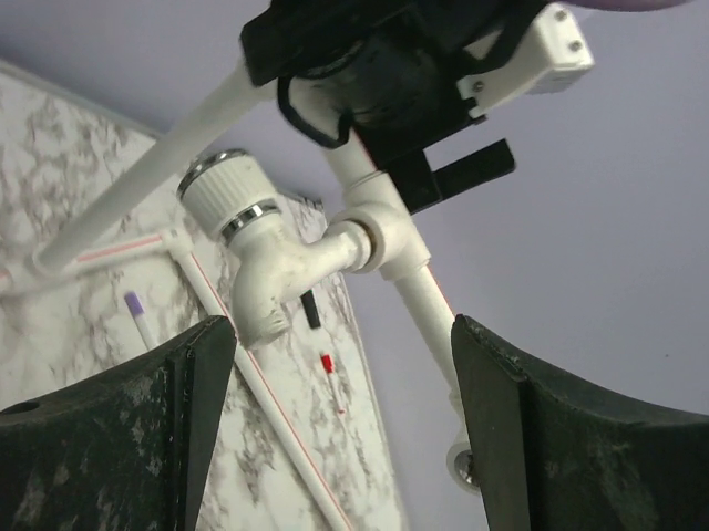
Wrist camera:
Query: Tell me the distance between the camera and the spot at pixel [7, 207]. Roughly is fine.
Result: Roughly 461mm
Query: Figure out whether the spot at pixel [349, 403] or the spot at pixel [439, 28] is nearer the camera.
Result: The spot at pixel [439, 28]
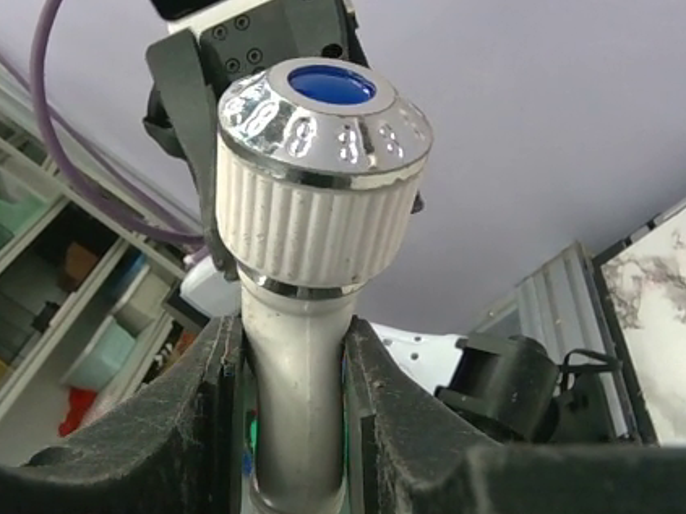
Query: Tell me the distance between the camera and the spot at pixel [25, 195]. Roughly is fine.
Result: Roughly 2567mm
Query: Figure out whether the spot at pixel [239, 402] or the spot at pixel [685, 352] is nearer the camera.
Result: The spot at pixel [239, 402]
